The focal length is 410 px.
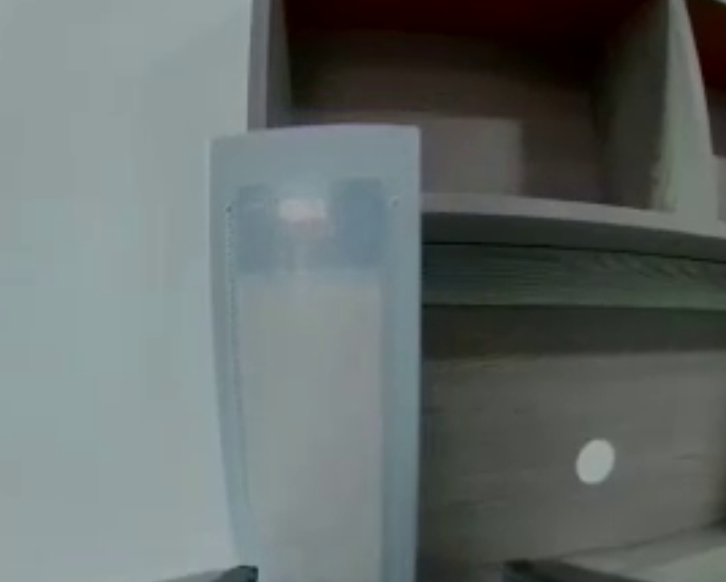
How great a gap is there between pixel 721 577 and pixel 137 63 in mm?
815

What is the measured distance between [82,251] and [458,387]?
39.5 cm

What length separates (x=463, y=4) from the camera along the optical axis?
13.26 inches

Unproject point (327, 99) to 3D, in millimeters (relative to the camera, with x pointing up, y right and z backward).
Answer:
(179, -32, -376)

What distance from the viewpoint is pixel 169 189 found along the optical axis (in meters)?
0.379

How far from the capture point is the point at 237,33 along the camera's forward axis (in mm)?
386

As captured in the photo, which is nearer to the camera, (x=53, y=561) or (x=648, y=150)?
(x=648, y=150)

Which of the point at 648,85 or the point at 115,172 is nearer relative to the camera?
the point at 648,85

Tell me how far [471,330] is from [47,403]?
447mm

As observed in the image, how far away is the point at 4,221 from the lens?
372mm

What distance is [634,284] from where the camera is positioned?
36.8 centimetres

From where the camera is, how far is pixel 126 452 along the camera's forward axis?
36.7 cm

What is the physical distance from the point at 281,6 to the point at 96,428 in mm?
421

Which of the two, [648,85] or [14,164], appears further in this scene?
[14,164]

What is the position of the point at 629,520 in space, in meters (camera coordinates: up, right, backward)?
(-0.255, 0.313, -0.375)

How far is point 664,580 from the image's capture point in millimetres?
300

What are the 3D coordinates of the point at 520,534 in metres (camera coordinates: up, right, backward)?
(-0.254, 0.170, -0.369)

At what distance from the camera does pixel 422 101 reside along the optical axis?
0.380 meters

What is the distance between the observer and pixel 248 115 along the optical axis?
0.777 ft

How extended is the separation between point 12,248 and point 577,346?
1.965 ft

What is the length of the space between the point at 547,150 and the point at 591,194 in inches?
2.43
